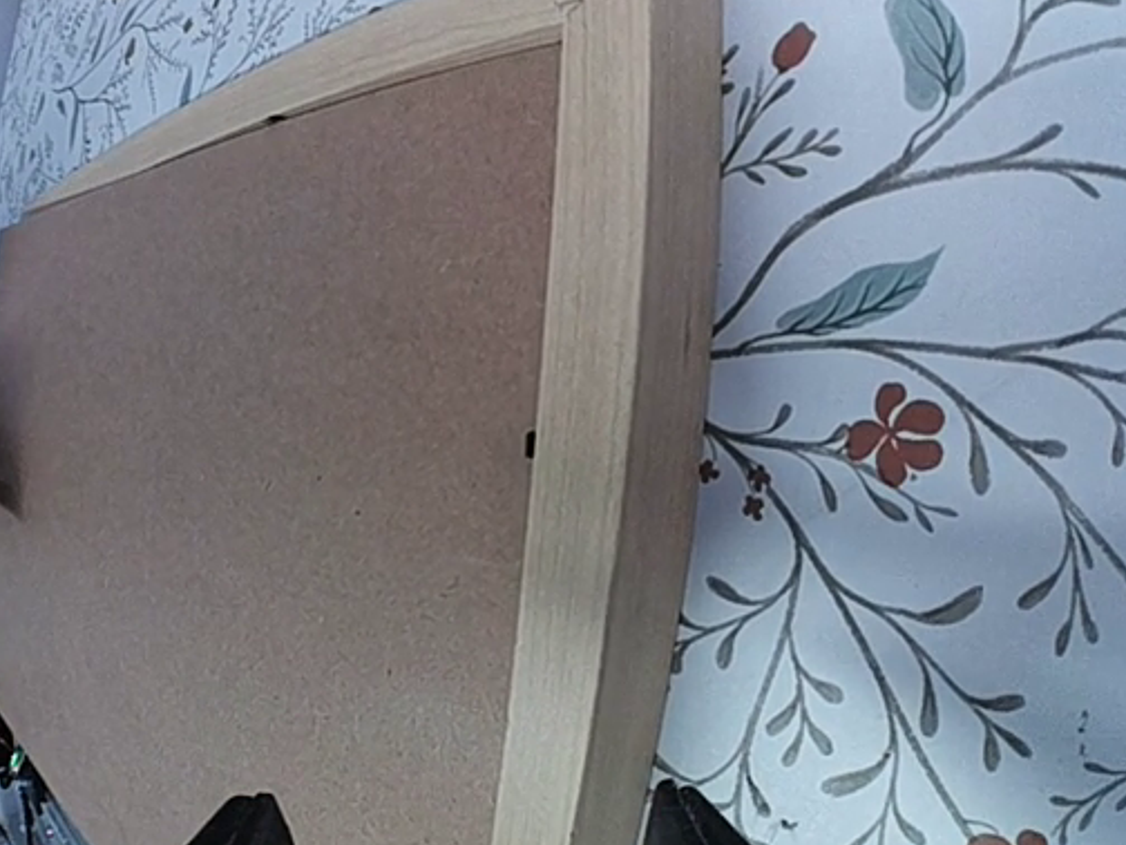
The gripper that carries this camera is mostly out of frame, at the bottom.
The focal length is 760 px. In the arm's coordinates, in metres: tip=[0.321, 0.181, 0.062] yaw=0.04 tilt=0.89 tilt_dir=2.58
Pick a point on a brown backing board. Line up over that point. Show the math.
Brown backing board: at (264, 349)
Spot straight below the gripper: (657, 729)
Gap right in the picture ≈ -0.111 m
Gap up in the picture ≈ 0.079 m
Picture right, in the arm's axes = (cos(yaw), sin(yaw)) = (cos(0.04), sin(0.04)) = (0.999, 0.040)
Picture up, in the arm's axes = (-sin(yaw), cos(yaw)) = (-0.040, 0.999)
Move = gap right × picture right + gap up × picture up = -0.111 × (0.999, 0.040) + 0.079 × (-0.040, 0.999) = (-0.114, 0.074) m
Target = tip + move = (0.321, 0.181) + (-0.114, 0.074) = (0.207, 0.255) m
Length of the move = √((-0.114)² + 0.074²) = 0.136 m
Lined up to begin with (within 0.02 m)? 0.136 ≥ 0.02, so no
